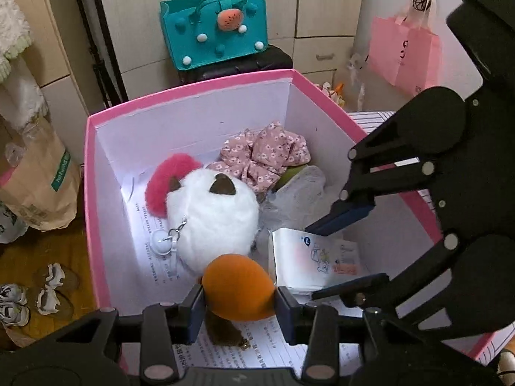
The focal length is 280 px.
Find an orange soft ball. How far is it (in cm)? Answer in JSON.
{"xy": [239, 290], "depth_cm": 14.1}
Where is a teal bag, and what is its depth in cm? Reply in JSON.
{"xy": [194, 39], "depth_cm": 60.4}
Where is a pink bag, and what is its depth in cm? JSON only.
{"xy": [405, 50], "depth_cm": 68.2}
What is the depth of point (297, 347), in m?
0.201
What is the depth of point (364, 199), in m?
0.149
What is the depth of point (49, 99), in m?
0.774
